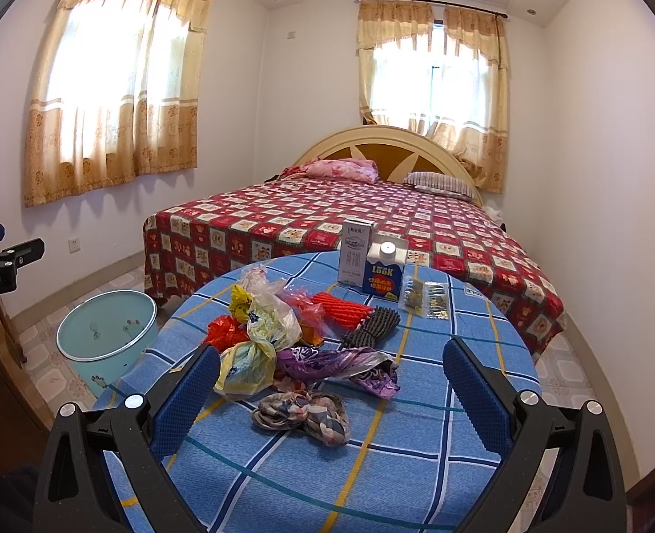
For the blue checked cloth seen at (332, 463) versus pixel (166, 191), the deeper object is pixel (166, 191).
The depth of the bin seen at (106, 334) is 438 mm.
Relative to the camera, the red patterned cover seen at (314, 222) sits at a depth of 960 mm.
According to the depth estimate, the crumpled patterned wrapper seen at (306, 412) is 237 mm from the camera.
